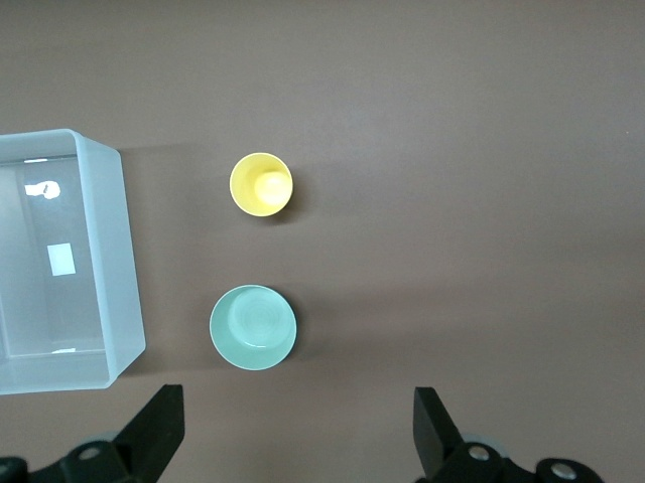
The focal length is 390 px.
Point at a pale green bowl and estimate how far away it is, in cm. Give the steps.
Location: (254, 326)
Endpoints: (210, 328), (296, 328)
Size in pixels = 296 - 210 = 86 px
True size: about 12.2 cm
Depth = focal length * true size / size in pixels = 390 * 12.2 / 86 = 55.3 cm
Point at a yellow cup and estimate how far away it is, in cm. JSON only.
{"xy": [262, 184], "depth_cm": 54.9}
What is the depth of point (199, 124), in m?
0.55
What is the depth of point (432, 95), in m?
0.53
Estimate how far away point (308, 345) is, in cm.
57.6
